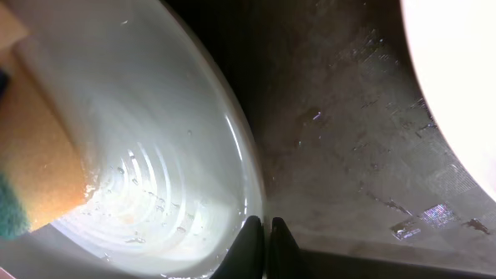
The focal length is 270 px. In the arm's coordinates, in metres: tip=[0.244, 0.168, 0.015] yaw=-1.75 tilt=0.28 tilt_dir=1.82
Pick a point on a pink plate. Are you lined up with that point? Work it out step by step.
Pink plate: at (480, 73)
Spot straight below the gripper: (277, 189)
Error right in the picture ≈ 0.049 m
Error up in the picture ≈ 0.058 m
Picture right, in the arm's axes = (cos(yaw), sin(yaw)) = (cos(-1.75), sin(-1.75)) = (-0.178, -0.984)
Picture up, in the arm's axes = (-sin(yaw), cos(yaw)) = (0.984, -0.178)
Move = error right × picture right + error up × picture up = 0.049 × (-0.178, -0.984) + 0.058 × (0.984, -0.178) = (0.048, -0.059) m
New position = tip + move = (0.244, 0.168) + (0.048, -0.059) = (0.292, 0.109) m
Length of the move = √(0.048² + (-0.059)²) = 0.076 m
Lined up (within 0.02 m)? 0.076 ≥ 0.02, so no
